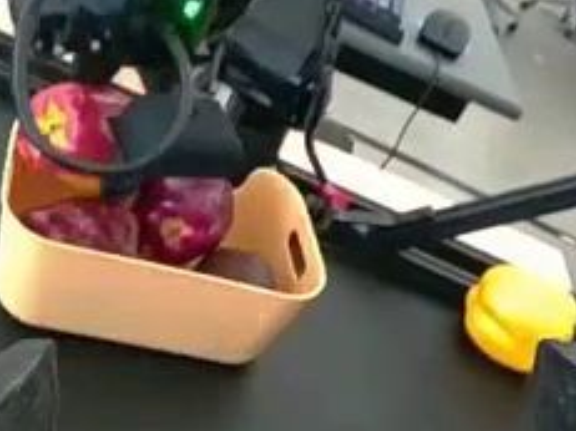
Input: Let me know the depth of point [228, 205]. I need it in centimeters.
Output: About 49.2 centimeters
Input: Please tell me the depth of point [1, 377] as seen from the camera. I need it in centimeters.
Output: About 8.9 centimeters
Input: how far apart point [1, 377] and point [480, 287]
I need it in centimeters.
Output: About 61.4 centimeters
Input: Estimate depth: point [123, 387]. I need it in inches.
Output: About 18.7 inches
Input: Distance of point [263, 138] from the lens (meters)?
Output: About 0.645 meters
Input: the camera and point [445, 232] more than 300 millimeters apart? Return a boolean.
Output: True
